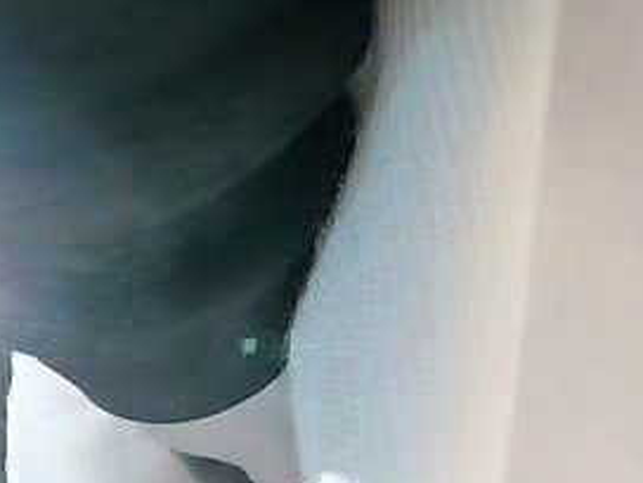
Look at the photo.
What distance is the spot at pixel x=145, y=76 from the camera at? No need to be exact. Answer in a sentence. From the viewpoint of this photo, the spot at pixel x=145, y=76 is 5 cm away.
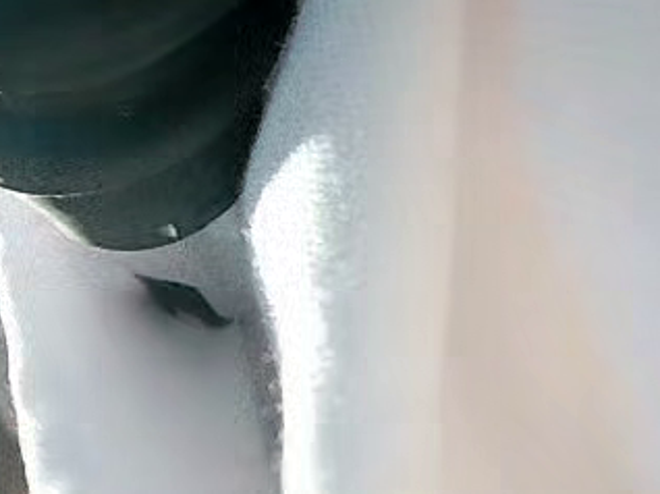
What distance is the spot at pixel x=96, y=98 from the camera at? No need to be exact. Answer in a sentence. From the viewpoint of this photo, the spot at pixel x=96, y=98 is 6 cm away.
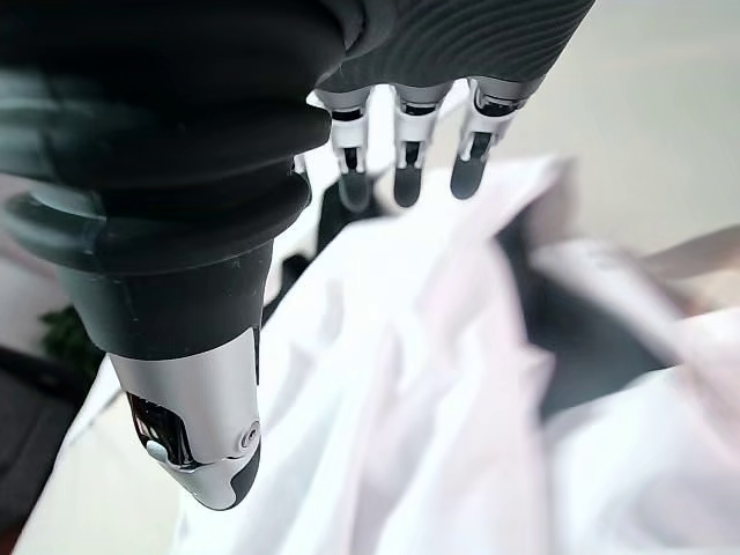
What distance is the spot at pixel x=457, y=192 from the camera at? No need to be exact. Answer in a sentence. From the viewpoint of this photo, the spot at pixel x=457, y=192 is 17 cm away.
